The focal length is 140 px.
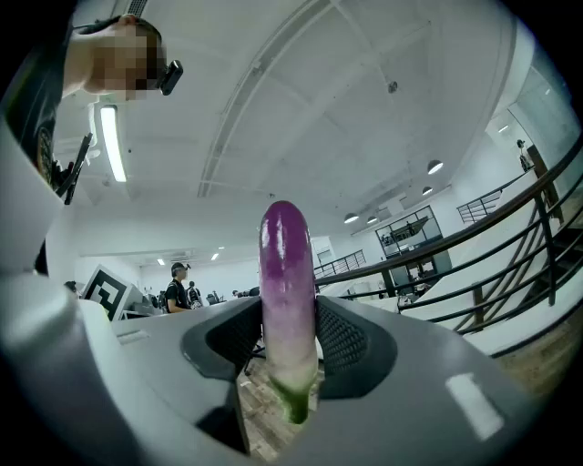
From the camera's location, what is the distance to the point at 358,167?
3.915 m

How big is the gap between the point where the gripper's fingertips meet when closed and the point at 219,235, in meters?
3.598

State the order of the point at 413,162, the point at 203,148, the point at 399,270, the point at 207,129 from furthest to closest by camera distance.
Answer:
the point at 399,270, the point at 413,162, the point at 203,148, the point at 207,129

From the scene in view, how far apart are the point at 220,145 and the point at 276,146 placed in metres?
1.119

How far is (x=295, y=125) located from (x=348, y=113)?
3.805ft

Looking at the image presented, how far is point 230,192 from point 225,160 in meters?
1.022

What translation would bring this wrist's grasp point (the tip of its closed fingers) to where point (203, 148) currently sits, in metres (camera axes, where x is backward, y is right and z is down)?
(-1.873, -1.544, -1.506)

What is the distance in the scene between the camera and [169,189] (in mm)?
2442

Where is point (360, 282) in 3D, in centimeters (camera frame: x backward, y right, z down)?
(-790.6, 435.8, 328.1)

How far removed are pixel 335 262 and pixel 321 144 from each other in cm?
487.7

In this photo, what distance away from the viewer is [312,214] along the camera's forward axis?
17.775ft

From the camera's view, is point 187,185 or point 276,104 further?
point 187,185

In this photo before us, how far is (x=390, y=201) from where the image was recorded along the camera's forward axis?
18.331 ft

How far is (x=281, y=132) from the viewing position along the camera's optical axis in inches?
91.46

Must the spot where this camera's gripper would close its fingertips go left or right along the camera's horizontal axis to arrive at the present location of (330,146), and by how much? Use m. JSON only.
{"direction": "right", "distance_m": 0.962}

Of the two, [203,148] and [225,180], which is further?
[225,180]

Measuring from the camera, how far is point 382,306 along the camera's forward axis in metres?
0.747

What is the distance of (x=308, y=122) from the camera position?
87.79 inches

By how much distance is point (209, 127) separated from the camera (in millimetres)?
1699

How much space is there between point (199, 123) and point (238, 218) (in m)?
2.409

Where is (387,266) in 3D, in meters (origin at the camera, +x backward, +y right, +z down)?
(-0.912, 0.734, 0.270)

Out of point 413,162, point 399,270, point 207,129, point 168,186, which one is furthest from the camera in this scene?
point 399,270

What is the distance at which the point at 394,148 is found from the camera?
3266mm

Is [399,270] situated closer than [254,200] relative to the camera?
No

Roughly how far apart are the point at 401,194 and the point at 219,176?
7133 mm

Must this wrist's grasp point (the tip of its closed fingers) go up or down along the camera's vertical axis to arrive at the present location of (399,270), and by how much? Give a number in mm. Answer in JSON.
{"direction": "down", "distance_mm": 2267}

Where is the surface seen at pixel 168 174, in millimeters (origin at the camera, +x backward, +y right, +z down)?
(-2105, -2483, -1142)
